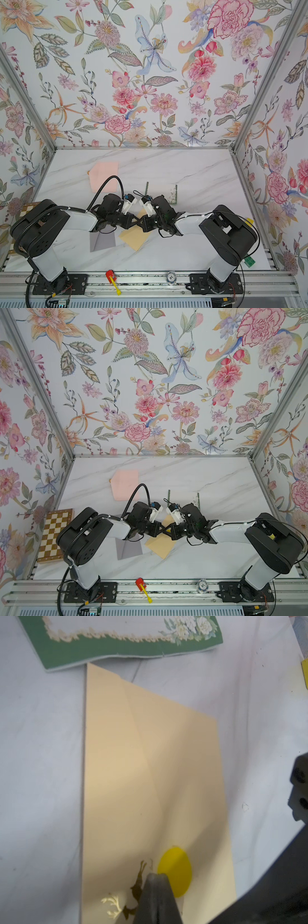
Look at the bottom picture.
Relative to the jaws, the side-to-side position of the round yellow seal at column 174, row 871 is 0.9 cm to the right.
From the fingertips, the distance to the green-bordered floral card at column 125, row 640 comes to 13.1 cm.
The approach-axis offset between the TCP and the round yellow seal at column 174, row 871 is 1.0 cm.
